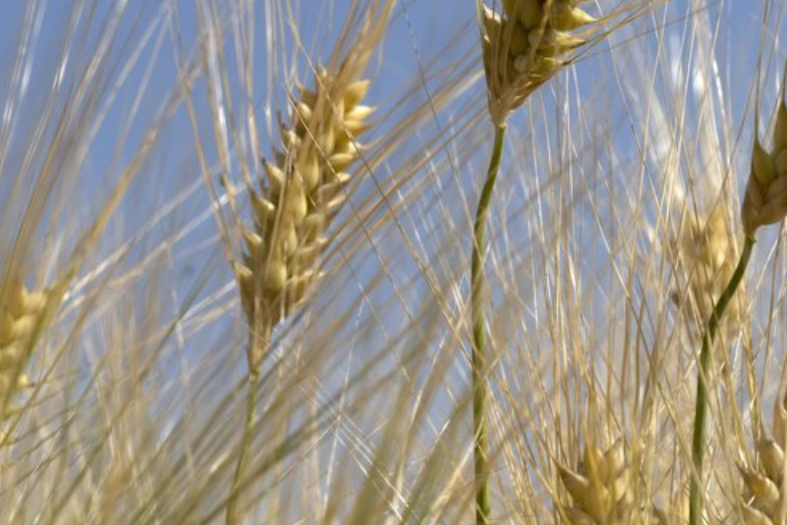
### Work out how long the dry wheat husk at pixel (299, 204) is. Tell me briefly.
That's around 0.062 m.

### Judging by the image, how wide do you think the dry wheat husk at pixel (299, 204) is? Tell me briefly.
About 0.018 m.

